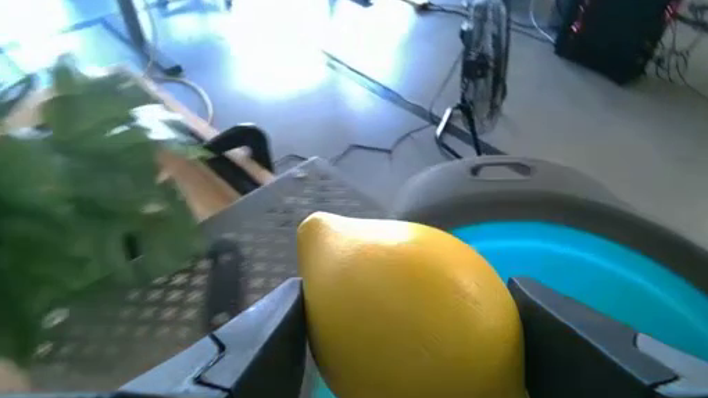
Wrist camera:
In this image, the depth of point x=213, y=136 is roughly 54.1 centimetres.
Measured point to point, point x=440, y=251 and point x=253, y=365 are 4.3 centimetres apart.
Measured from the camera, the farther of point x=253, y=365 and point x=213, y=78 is point x=213, y=78.
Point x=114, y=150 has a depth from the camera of 24.9 centimetres.
